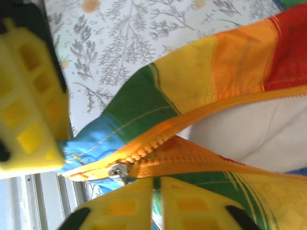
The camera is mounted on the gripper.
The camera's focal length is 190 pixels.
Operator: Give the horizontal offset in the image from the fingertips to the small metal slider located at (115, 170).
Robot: 2 centimeters to the left, roughly.
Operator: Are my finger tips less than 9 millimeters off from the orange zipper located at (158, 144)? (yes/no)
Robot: No
